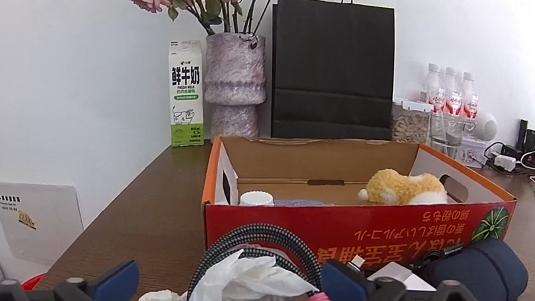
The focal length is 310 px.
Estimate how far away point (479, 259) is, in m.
0.187
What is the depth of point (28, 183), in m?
0.868
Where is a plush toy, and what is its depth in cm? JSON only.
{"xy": [403, 187], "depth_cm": 31.4}
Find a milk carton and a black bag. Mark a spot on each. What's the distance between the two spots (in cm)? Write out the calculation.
Milk carton: pixel (187, 93), depth ≈ 62.6 cm
Black bag: pixel (332, 73), depth ≈ 56.8 cm
Gap in the image plane ≈ 30.1 cm
Depth gap = 62.6 − 56.8 = 5.8 cm
Total distance = √(gap in the image plane² + depth gap²) = √(30.1² + 5.8²) = 30.7 cm
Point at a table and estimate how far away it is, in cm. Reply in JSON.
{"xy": [135, 208], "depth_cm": 38.1}
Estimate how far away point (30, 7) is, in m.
0.651
